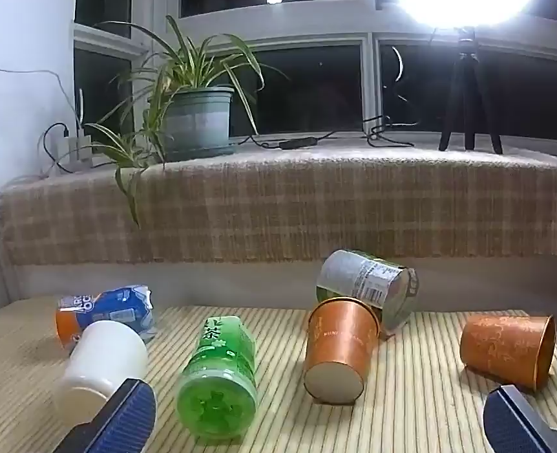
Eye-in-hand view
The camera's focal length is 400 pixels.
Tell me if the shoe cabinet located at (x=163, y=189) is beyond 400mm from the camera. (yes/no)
I'd need a view that shows the shoe cabinet, and this one doesn't.
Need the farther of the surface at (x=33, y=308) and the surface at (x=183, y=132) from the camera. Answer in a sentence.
For the surface at (x=33, y=308) versus the surface at (x=183, y=132), the deeper object is the surface at (x=183, y=132).
